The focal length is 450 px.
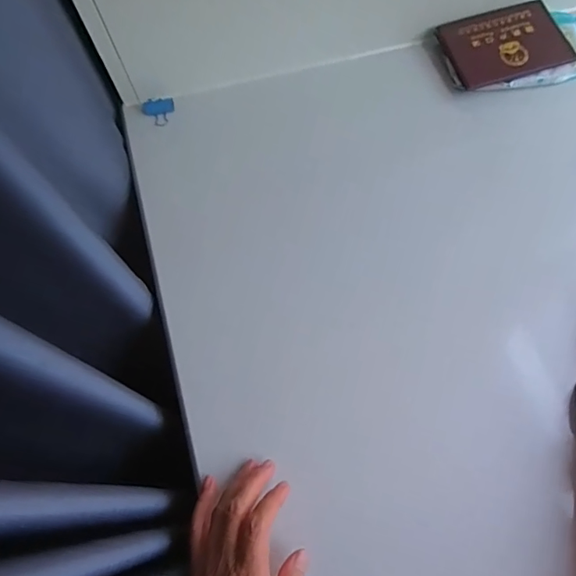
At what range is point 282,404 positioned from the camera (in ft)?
2.05

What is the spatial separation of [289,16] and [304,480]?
613mm

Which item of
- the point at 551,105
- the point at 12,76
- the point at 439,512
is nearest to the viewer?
the point at 12,76

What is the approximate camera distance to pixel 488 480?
1.705 ft

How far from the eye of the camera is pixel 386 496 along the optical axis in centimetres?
56.7

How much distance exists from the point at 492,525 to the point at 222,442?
1.163ft

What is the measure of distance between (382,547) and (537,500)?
19.9cm

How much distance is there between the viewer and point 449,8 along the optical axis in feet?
2.08

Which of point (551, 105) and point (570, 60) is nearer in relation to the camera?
point (570, 60)

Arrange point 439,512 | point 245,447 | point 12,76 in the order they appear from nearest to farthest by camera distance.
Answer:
point 12,76 < point 439,512 < point 245,447

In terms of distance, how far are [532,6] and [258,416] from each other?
649 mm

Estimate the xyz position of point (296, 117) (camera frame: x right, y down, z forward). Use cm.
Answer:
(1.5, -22.6, 63.7)

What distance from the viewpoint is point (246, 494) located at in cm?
33.9

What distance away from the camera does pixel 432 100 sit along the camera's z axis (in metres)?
0.65

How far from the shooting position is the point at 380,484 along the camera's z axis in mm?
577

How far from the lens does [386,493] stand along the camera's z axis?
0.57 metres

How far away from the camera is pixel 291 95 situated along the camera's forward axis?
634 mm

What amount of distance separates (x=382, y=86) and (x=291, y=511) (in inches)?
23.23

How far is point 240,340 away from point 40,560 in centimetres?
42.4

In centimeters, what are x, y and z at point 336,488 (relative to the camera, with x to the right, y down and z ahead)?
(6.6, 27.4, 58.8)

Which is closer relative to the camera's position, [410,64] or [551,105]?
[410,64]

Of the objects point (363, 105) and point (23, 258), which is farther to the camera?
point (363, 105)

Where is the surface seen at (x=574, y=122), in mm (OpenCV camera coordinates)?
(531, -303, 816)
